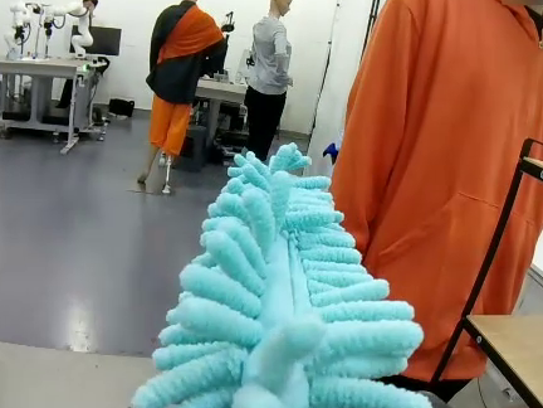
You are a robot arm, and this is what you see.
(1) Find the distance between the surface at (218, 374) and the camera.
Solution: 0.08 meters
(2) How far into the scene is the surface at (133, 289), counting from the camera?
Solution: 2.21 meters
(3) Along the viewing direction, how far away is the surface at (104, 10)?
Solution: 5.02 meters
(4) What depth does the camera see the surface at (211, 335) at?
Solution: 0.09 meters
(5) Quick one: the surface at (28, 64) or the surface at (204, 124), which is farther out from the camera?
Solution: the surface at (204, 124)
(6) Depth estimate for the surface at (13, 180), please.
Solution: 3.12 meters
